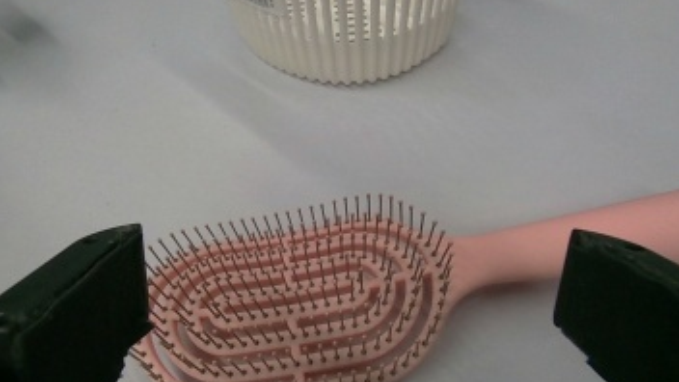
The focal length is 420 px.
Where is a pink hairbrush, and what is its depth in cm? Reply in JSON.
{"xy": [303, 298], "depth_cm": 16.2}
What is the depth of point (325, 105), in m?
0.237
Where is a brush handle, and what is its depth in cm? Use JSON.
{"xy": [668, 220], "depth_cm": 15.1}
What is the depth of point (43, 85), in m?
0.286
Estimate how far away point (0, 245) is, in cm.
21.2
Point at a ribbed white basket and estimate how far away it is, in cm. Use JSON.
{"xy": [340, 27], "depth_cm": 21.0}
